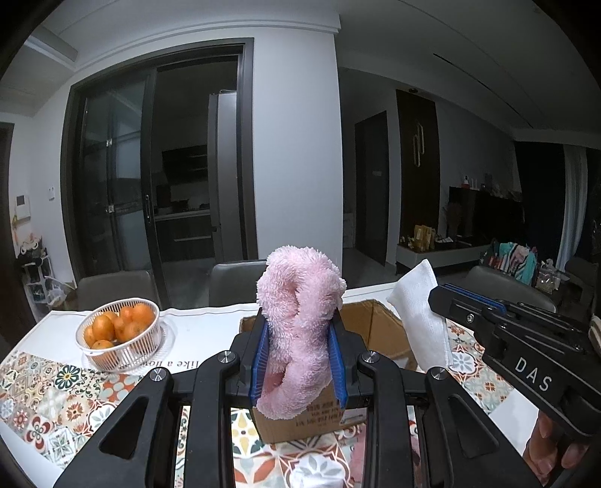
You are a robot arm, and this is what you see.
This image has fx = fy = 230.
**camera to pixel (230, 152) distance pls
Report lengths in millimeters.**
1383 mm

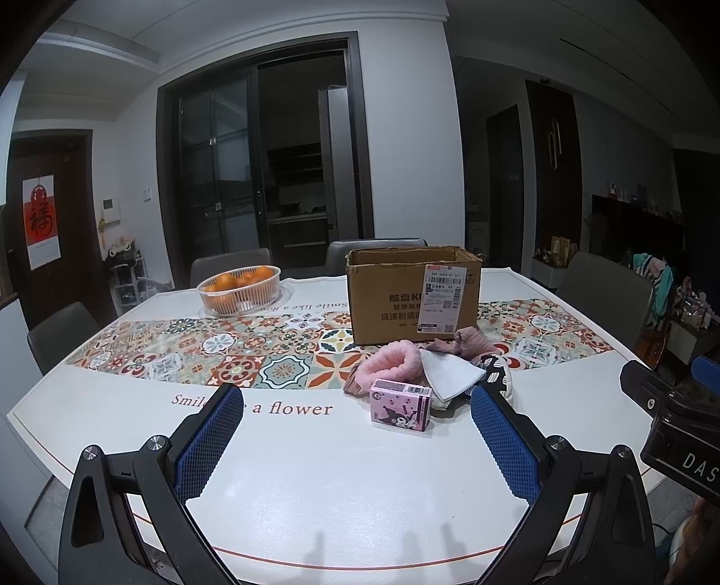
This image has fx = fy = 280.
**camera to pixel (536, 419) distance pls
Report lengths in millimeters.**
282 mm

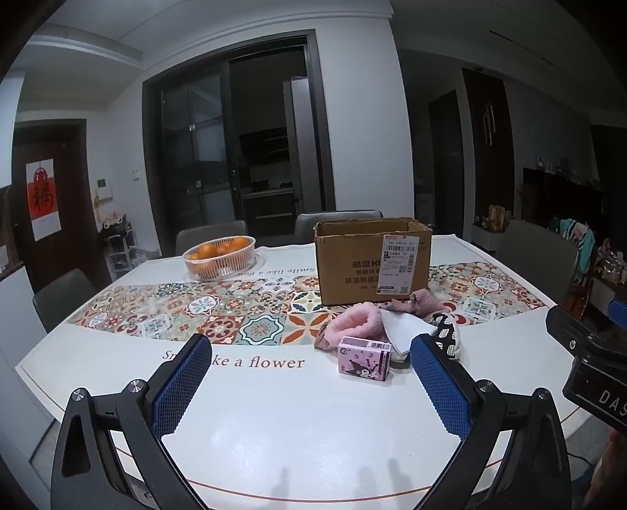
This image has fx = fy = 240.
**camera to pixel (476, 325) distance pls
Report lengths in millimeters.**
360 mm

